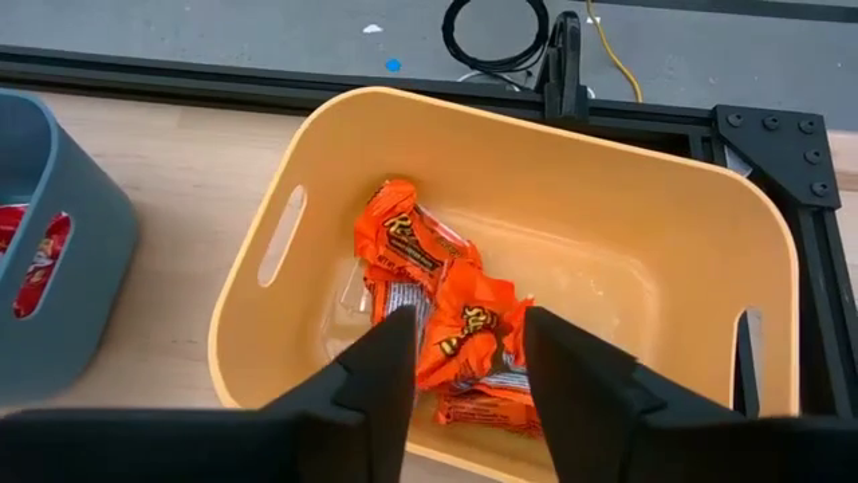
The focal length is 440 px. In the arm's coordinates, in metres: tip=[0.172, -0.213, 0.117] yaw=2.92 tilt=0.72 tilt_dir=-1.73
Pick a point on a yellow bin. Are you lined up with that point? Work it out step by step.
Yellow bin: at (644, 201)
Going straight down, the gripper lands at: (466, 357)
Error right in the picture ≈ 0.085 m
Error up in the picture ≈ 0.069 m
Picture right, in the arm's axes = (cos(yaw), sin(yaw)) = (cos(2.92), sin(2.92)) = (-0.976, 0.220)
Picture up, in the arm's axes = (-sin(yaw), cos(yaw)) = (-0.220, -0.976)
Move = error right × picture right + error up × picture up = 0.085 × (-0.976, 0.220) + 0.069 × (-0.220, -0.976) = (-0.098, -0.049) m
New position = tip + move = (0.172, -0.213) + (-0.098, -0.049) = (0.074, -0.262) m
Distance to move = √((-0.098)² + (-0.049)²) = 0.110 m
Lined up (within 0.02 m)? 0.110 ≥ 0.02, so no
